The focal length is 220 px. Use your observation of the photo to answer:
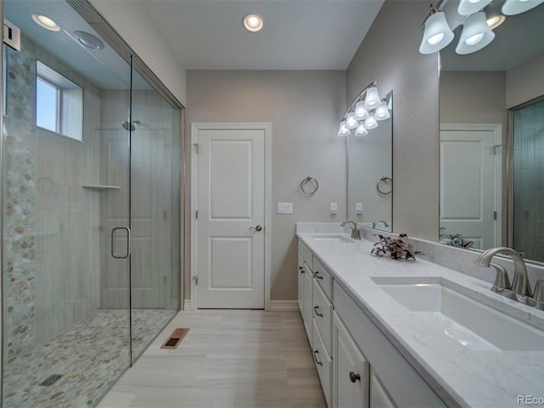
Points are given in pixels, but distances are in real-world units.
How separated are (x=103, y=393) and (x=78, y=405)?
4.8 inches

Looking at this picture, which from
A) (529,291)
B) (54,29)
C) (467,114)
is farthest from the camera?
(54,29)

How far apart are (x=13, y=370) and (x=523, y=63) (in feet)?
8.72

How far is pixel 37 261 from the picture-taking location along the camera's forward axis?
1465 millimetres

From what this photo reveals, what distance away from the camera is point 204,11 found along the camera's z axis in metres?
1.78

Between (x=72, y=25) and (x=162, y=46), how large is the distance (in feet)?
2.72

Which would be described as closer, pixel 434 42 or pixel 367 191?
pixel 434 42

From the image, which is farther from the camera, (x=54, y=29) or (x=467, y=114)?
(x=54, y=29)

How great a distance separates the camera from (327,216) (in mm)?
2525

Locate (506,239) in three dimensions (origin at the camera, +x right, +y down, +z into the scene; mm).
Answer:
(923, 138, 856)

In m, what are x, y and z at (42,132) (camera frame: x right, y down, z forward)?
(-1.57, -0.49, 1.48)

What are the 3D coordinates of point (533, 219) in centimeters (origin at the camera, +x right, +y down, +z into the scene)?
(94, 6, 78)

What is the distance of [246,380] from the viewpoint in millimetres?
1508

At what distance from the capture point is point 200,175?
8.25 feet

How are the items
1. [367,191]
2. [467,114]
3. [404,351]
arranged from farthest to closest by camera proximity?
[367,191]
[467,114]
[404,351]

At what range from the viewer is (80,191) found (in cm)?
182

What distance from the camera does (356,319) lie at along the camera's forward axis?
83 cm

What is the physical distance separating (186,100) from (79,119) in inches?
41.9

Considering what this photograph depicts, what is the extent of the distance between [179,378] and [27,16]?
92.3 inches

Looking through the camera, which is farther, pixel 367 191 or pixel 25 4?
pixel 367 191

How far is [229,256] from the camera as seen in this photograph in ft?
8.30

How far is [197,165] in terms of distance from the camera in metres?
2.51

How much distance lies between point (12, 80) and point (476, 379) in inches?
84.2
